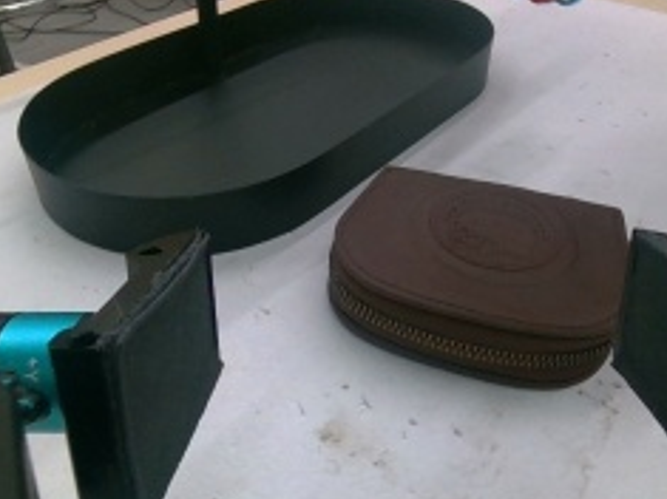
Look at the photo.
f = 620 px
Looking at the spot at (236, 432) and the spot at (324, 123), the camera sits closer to the spot at (236, 432).
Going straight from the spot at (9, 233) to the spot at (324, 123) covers 17 centimetres.
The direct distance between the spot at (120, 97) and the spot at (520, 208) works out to 23 centimetres.
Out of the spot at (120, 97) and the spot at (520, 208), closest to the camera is the spot at (520, 208).
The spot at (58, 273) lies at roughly 25 centimetres from the camera.
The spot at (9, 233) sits 27 centimetres from the camera.
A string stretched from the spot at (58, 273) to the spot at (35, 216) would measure 4 centimetres.
